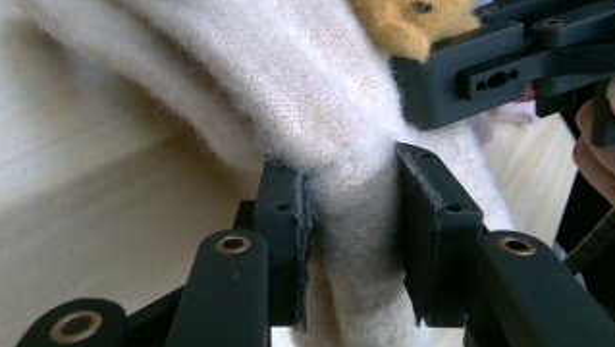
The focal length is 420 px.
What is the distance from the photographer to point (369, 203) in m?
0.088

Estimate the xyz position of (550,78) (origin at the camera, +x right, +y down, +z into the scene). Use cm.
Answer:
(7.0, -2.7, 11.8)

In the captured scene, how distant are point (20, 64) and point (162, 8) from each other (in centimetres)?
7.5

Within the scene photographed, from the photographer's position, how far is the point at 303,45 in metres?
0.084

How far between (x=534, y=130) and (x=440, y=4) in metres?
0.321

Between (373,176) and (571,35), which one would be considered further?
(571,35)

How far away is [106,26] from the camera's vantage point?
9.4cm

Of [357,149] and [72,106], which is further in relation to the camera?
[72,106]

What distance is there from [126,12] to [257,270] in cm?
6.9

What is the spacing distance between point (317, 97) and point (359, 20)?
0.080ft

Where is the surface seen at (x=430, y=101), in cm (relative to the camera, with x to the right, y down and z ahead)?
(2.9, -1.7, 9.8)

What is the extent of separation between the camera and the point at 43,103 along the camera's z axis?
0.429 ft

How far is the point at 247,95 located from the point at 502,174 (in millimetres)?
266

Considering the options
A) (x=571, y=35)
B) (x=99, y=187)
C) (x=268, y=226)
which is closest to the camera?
(x=268, y=226)

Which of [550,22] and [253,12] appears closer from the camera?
[253,12]

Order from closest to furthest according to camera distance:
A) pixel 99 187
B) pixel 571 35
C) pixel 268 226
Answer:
pixel 268 226 → pixel 571 35 → pixel 99 187

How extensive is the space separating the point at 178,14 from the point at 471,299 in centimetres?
7.8

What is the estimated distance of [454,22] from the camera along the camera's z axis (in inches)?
4.67

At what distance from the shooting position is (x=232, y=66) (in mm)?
81

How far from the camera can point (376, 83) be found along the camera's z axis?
9.4cm

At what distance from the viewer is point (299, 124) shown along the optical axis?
8.3cm

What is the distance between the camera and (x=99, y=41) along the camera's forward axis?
95 millimetres

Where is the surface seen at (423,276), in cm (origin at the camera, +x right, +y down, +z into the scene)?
(2.2, 1.9, 7.9)
